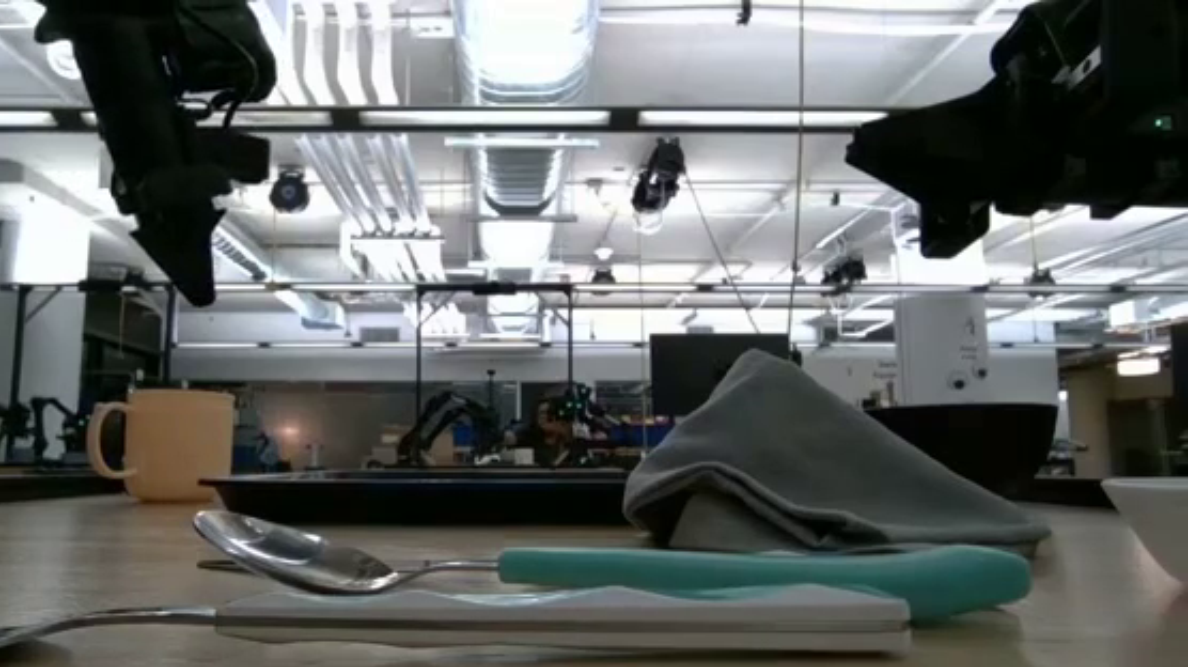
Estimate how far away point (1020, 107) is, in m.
0.341
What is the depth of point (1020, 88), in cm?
34.3
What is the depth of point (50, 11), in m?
0.465
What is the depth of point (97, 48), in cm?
47.8
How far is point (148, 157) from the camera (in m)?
0.500
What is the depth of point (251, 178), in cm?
58.3
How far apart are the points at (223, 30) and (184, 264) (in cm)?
17.5
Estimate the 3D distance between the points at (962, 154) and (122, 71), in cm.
52.5
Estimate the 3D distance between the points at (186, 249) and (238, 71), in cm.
14.4
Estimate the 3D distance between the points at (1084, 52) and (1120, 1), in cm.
7.7
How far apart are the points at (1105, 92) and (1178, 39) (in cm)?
14.1
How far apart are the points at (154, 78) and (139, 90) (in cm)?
1.5
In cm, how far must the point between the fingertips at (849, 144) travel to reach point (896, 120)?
2.5
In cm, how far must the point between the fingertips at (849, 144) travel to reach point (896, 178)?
3.3
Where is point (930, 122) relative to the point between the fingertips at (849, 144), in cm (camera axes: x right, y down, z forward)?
3.0, -0.2, -2.6
